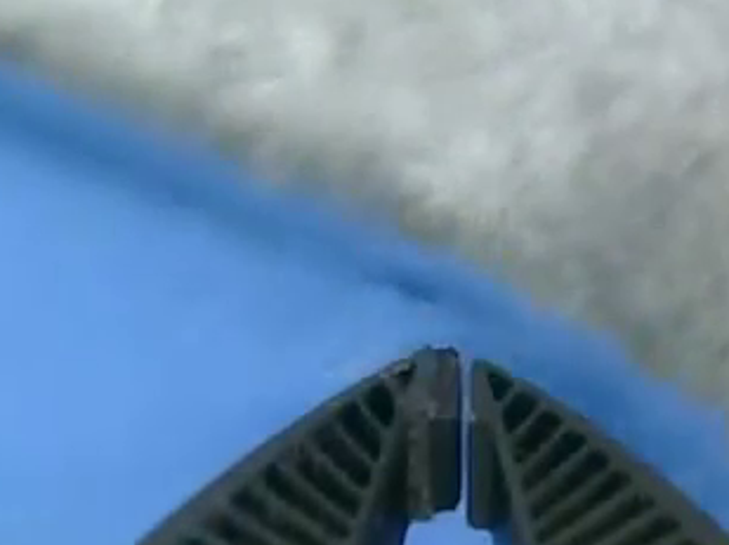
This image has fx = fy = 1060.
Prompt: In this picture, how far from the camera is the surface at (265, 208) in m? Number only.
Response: 0.161

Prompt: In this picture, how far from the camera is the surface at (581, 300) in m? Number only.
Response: 0.163

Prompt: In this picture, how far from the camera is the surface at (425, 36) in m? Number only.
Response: 0.156

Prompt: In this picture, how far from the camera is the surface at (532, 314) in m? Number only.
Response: 0.163

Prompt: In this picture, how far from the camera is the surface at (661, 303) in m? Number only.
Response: 0.162

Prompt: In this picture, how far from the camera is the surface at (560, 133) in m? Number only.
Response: 0.158

